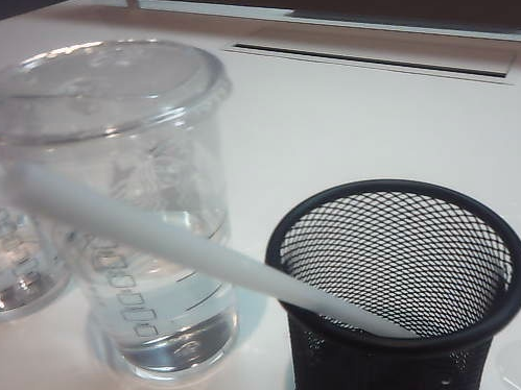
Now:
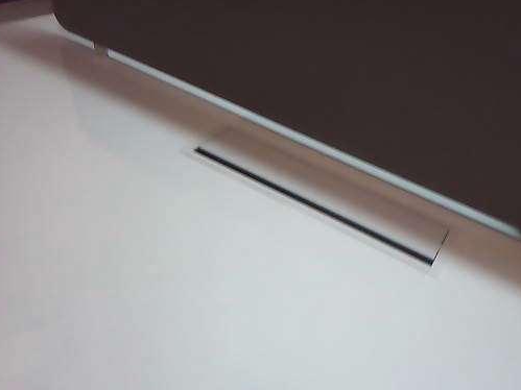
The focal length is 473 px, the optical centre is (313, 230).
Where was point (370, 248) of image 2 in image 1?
[433, 77]
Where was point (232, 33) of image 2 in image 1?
out of view
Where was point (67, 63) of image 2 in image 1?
[104, 18]
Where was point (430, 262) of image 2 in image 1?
[503, 76]
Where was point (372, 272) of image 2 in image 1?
[440, 92]
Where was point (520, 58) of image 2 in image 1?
out of view
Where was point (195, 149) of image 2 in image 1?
[234, 45]
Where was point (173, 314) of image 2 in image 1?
[240, 146]
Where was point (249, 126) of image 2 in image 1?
[284, 24]
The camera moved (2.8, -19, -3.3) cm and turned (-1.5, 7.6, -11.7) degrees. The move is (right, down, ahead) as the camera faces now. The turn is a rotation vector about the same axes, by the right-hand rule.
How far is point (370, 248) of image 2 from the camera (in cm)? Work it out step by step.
Match in image 1: (433, 77)
Lens distortion: small
Without the rotation = (433, 77) rotated by (1.5, -7.6, 11.7) degrees = (398, 89)
Shift in y = 89 − 248 = -159 px
Pixels from centre = 89 − 230 = -141 px
Depth = (focal length × move down − pixels from centre × move ahead) / shift = (473 × (-19) − (-141) × (-3.3)) / (-159) = (-8987 − 465.3) / (-159) = -9452.3 / (-159) = 59.4 cm
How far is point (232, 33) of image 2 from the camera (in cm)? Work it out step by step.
Match in image 1: out of view, so can't triangulate
Depth by eye ≈ 69.7 cm
